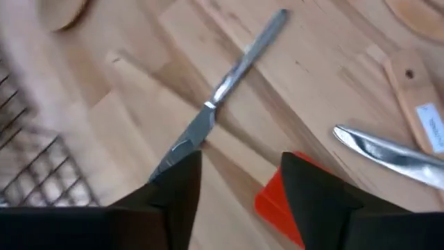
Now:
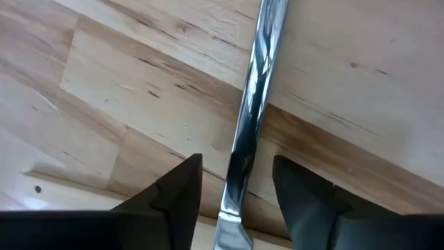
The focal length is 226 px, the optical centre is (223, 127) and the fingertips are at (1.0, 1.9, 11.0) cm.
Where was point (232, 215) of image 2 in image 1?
[212, 104]
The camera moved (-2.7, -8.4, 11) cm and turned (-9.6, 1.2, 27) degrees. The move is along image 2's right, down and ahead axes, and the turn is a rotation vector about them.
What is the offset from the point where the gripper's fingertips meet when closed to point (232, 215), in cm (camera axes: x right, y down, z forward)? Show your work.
Match in image 1: (212, 104)
Lens distortion: small
Without the rotation = (212, 104) rotated by (9.6, -1.2, -27) degrees = (189, 75)
Parallax in y = 75 - 215 = -140 px
Pixels from centre = 75 - 127 = -52 px
Depth = (focal length * move down - pixels from centre * move ahead) / parallax = (226 * (-8.4) - (-52) * 11) / (-140) = (-1898.4 - (-572)) / (-140) = -1326.4 / (-140) = 9.5 cm
Right of the camera = (x - centre x) * depth / focal length = (232 - 223) * 9.5 / 226 = 0.4 cm
Down from the camera = (y - centre y) * depth / focal length = (215 - 127) * 9.5 / 226 = 3.7 cm
Offset = (right, down, depth) - fingertips = (0.4, 3.7, 9.5) - (1.0, 1.9, 11.0) = (-0.6, 1.8, -1.5) cm
Is that point where the fingertips would close? maybe
